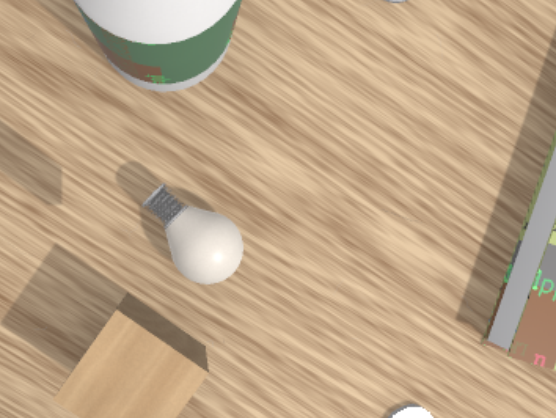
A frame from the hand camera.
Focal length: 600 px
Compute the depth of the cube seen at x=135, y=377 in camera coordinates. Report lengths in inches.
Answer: 7.3
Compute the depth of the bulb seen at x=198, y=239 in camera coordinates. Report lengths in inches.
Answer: 7.9
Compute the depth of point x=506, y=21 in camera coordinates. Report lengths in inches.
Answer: 9.5
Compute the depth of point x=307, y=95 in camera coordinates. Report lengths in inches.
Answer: 9.1
